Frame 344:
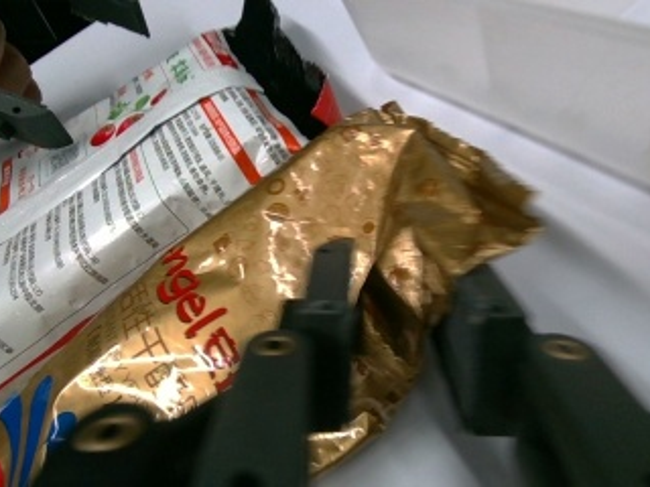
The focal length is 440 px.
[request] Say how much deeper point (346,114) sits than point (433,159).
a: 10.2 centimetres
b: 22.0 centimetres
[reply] a
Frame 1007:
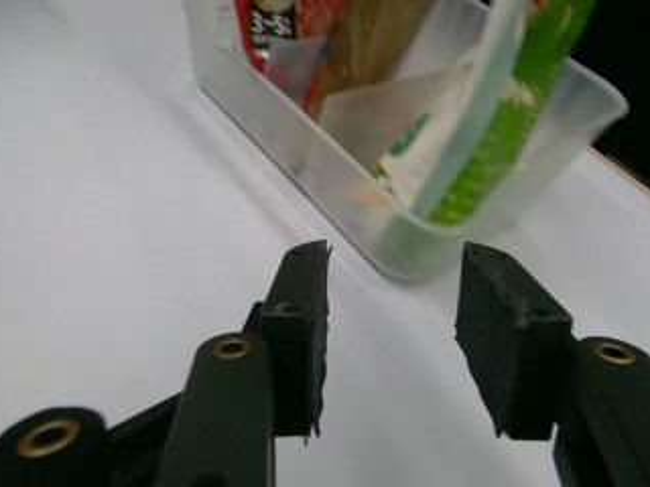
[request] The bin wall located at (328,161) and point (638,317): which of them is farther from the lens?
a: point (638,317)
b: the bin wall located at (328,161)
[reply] a
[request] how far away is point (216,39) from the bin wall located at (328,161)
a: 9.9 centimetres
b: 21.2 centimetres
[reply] a
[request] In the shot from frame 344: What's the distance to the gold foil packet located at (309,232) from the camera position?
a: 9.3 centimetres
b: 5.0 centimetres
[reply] a
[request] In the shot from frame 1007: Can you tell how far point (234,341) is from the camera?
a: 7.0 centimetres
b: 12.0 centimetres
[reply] a
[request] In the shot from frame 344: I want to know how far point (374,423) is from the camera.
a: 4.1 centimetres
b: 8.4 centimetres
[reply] b
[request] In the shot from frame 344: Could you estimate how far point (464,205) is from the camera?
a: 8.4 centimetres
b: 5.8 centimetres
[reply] a
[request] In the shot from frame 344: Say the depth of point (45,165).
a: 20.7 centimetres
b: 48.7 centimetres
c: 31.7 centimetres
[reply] a
